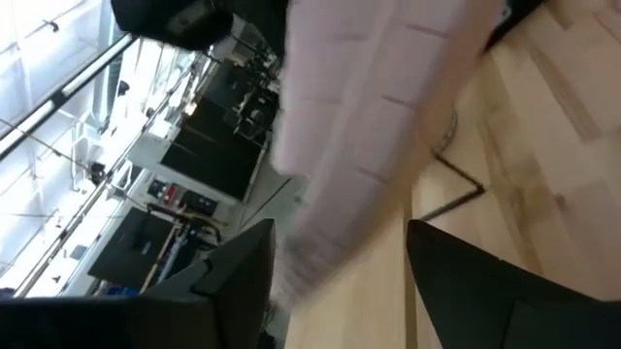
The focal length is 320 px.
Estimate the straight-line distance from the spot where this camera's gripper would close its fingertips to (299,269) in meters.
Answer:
0.023

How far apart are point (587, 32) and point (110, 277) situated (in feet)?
10.120

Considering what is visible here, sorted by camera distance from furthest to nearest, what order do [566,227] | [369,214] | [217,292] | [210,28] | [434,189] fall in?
[434,189] → [566,227] → [210,28] → [369,214] → [217,292]

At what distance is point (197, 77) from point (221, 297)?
525.8 cm

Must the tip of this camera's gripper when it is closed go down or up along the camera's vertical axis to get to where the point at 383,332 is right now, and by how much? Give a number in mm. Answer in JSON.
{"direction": "down", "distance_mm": 105}

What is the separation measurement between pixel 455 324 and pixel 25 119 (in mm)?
3160

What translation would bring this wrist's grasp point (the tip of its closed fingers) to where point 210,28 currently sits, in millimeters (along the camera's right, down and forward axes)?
(-71, -106, 73)

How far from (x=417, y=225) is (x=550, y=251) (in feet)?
0.986

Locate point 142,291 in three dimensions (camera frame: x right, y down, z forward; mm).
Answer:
(-1431, 953, 2605)

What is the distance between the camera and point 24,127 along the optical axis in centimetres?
229.9

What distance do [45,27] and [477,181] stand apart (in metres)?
4.119

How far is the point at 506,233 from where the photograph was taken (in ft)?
1.180

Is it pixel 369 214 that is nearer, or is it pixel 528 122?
pixel 369 214

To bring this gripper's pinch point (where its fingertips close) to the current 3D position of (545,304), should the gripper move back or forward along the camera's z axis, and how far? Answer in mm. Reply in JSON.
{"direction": "back", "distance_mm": 58}

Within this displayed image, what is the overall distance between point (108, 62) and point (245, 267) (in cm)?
368.1

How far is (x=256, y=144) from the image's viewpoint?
17.789ft

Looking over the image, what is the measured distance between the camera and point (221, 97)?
14.829 feet

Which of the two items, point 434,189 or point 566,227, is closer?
point 566,227

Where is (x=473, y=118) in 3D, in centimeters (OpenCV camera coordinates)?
(25.4, -9.3, 49.3)

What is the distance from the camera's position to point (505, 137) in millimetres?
425

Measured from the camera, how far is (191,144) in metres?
4.915

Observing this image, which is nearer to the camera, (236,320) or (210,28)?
(236,320)

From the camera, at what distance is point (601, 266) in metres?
0.272

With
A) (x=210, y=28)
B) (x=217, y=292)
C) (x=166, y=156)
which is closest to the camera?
(x=217, y=292)

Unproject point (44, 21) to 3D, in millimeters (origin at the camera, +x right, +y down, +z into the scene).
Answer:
(-2597, -1503, 3003)

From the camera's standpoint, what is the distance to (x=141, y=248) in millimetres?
2746

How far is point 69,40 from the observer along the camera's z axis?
10.960 ft
